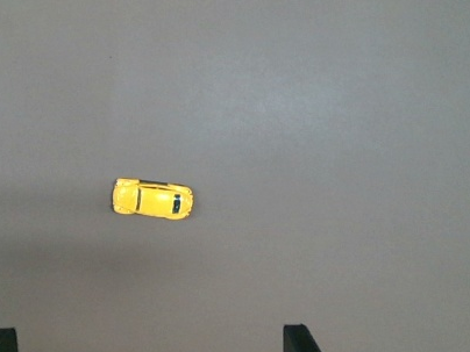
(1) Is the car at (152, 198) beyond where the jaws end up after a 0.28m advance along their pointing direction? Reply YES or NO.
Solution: YES
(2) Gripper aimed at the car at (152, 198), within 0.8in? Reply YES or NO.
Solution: NO
